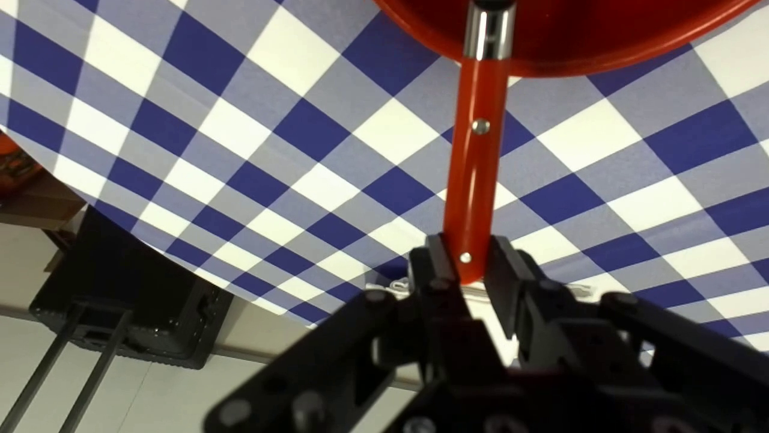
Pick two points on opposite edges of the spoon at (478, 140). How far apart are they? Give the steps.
Actual span ~ 1.6 cm
Edges: (454, 138), (500, 143)
Span in the image = sqrt((500 - 454)**2 + (143 - 138)**2) = 46 px
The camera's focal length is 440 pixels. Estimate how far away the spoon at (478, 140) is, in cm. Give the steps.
Depth = focal length * actual span / span in the image = 440 * 1.6 / 46 = 15.3 cm
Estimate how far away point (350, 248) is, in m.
0.406
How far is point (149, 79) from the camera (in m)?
0.291
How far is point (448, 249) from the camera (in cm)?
16.0
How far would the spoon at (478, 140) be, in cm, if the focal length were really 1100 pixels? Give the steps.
Depth = focal length * actual span / span in the image = 1100 * 1.6 / 46 = 38.3 cm
